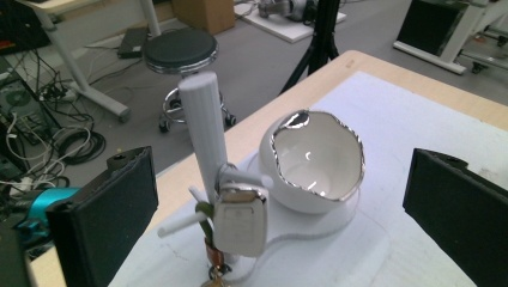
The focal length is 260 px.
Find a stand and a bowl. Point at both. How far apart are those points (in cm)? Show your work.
Stand: at (321, 50), depth ≈ 136.8 cm
Bowl: at (310, 147), depth ≈ 36.9 cm
Difference across the image ≈ 56.8 cm
Depth difference = 136.8 - 36.9 = 99.9 cm
Distance = √(difference across the image² + depth difference²) = √(56.8² + 99.9²) = 114.9 cm
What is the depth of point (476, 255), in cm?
6.9
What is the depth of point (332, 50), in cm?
136.4
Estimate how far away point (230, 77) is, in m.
1.737
